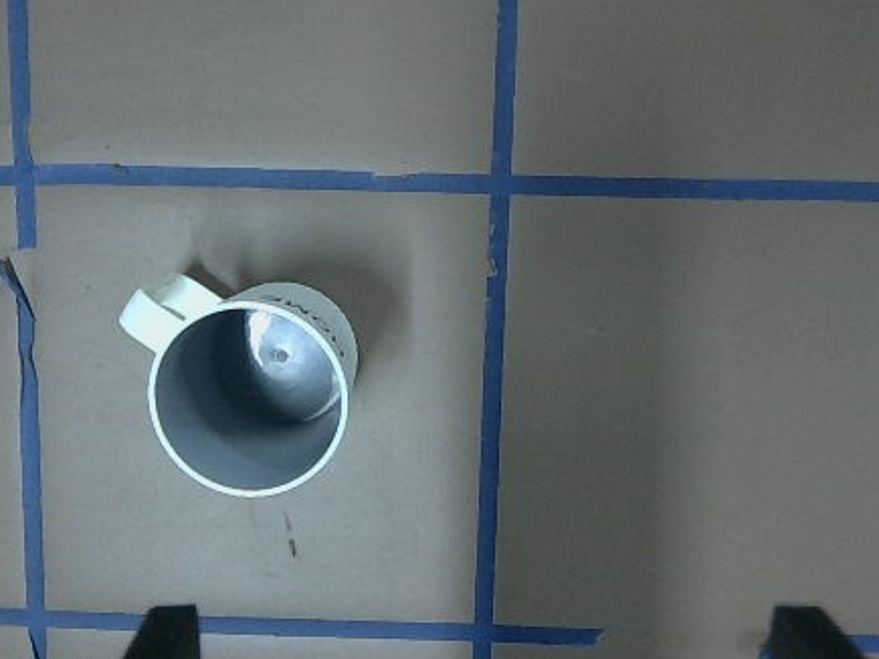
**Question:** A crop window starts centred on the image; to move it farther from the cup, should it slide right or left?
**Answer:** right

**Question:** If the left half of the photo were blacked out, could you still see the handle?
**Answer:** no

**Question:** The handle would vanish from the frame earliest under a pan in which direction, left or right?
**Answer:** right

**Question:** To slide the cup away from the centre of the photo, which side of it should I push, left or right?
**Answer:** right

